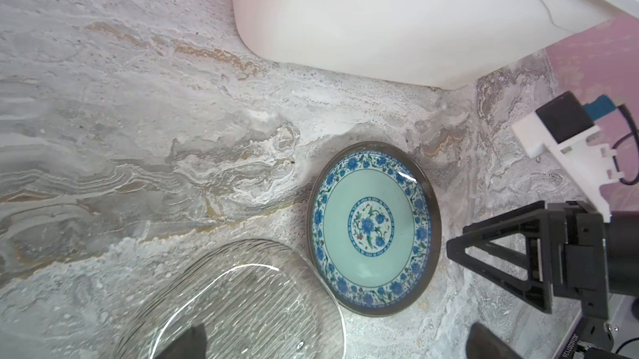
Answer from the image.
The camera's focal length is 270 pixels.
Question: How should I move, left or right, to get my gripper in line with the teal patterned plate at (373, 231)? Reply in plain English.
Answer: Right.

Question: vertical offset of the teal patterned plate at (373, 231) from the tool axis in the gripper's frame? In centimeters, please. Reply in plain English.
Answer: Shift 7.3 cm down.

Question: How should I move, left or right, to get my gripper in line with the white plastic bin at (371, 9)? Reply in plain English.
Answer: Right.

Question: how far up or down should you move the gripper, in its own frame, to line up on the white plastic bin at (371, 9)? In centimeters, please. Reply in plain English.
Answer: Just 10.4 cm up.

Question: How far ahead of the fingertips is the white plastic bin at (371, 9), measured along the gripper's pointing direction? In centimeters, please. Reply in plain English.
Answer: 14.8 cm.

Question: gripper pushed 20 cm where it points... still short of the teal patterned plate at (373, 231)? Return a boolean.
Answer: false

